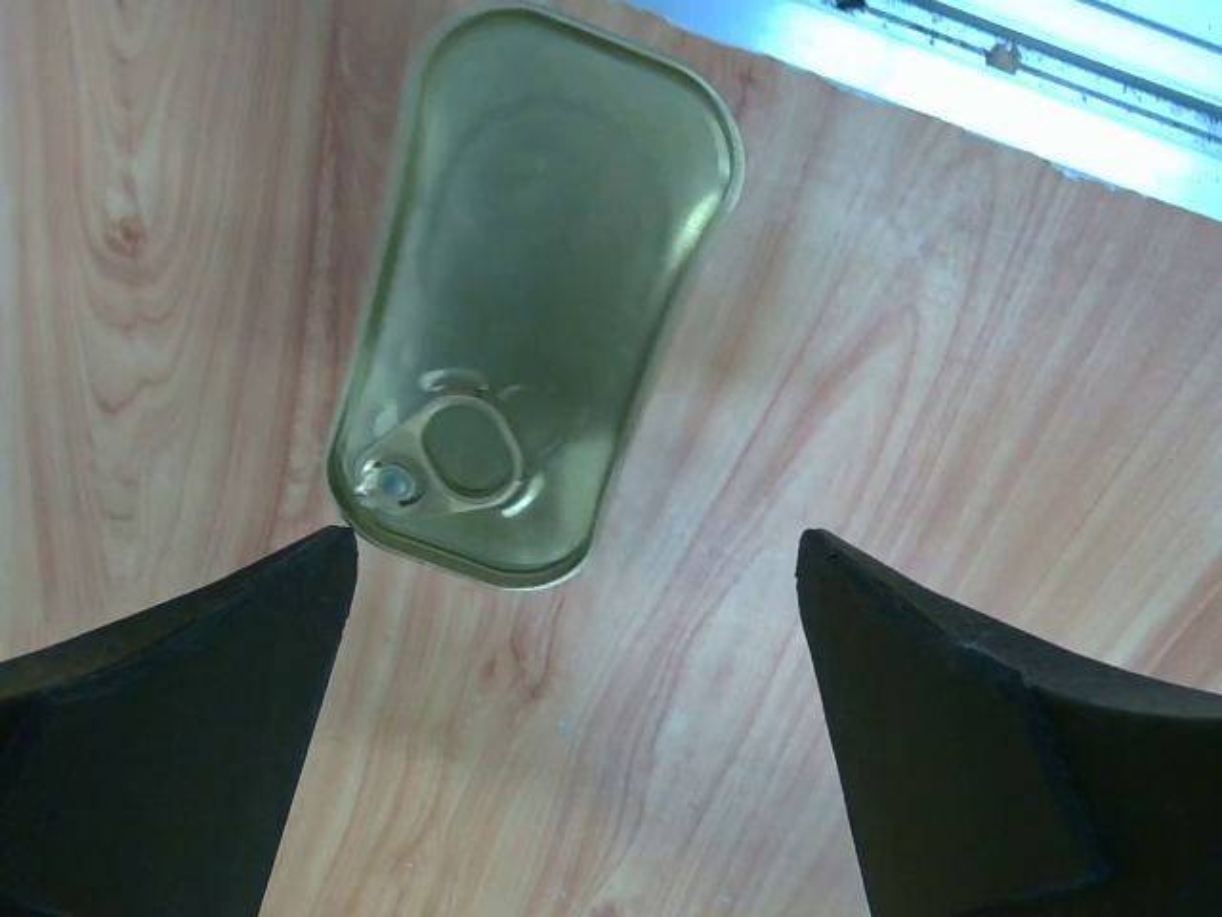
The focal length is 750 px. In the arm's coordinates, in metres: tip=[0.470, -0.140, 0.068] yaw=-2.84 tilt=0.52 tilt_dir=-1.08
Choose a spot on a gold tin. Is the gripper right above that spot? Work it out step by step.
Gold tin: pixel (569, 172)
Spot straight below the gripper: (573, 549)
Error right in the picture ≈ 0.000 m
Error up in the picture ≈ 0.071 m
Picture right, in the arm's axes = (cos(yaw), sin(yaw)) = (cos(-2.84), sin(-2.84)) = (-0.955, -0.297)
Picture up, in the arm's axes = (-sin(yaw), cos(yaw)) = (0.297, -0.955)
Move = error right · picture right + error up · picture up = 0.000 · (-0.955, -0.297) + 0.071 · (0.297, -0.955) = (0.021, -0.068) m
Target = tip + move = (0.470, -0.140) + (0.021, -0.068) = (0.491, -0.208) m
Distance to move = √(0.021² + (-0.068)²) = 0.071 m
Lined up (within 0.02 m)? 0.071 ≥ 0.02, so no
